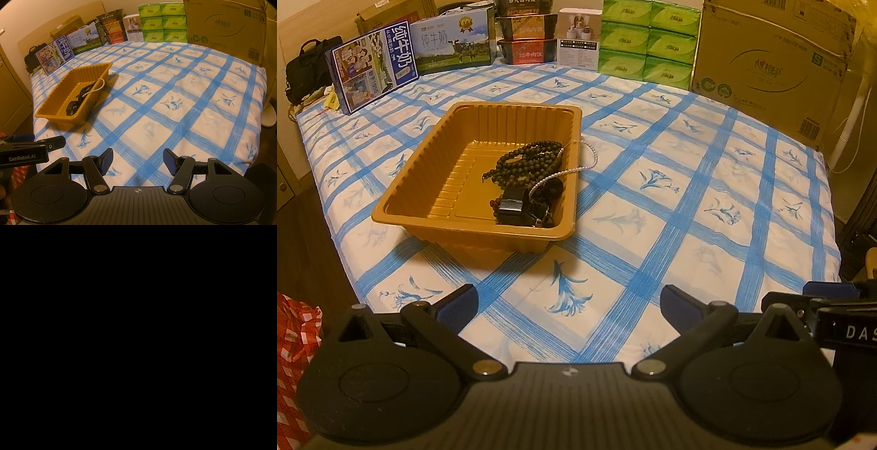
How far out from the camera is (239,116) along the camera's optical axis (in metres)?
0.246

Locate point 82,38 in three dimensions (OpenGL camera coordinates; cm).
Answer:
(-42.7, 62.7, -79.1)

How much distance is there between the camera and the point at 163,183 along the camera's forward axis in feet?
0.676

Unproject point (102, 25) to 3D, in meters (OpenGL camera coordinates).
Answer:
(-0.255, 0.679, -0.725)

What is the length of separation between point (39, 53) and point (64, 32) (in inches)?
29.28

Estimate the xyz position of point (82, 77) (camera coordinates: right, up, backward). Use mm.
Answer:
(-233, 174, -489)

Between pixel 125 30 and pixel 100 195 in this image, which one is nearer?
pixel 100 195

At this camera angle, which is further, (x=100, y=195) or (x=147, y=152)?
(x=147, y=152)

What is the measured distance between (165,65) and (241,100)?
0.296 m

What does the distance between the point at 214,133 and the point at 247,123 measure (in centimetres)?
10.1

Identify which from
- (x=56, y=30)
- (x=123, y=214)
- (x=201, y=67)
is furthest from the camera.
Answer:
(x=56, y=30)

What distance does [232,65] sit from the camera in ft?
1.236

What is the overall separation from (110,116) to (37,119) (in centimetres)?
36.3

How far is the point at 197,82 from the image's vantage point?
1.164 feet

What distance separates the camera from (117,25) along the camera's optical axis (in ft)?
2.328

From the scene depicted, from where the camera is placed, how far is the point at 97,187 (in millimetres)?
57

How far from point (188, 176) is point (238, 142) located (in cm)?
23.3

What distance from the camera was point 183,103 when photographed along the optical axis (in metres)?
0.311

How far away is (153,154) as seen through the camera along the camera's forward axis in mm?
247

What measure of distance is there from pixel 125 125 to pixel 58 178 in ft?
0.829

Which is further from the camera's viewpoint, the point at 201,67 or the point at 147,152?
the point at 201,67

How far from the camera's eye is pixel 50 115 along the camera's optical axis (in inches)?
12.18

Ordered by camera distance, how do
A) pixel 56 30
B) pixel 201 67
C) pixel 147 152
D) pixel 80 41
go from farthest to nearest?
pixel 56 30 > pixel 80 41 > pixel 201 67 > pixel 147 152
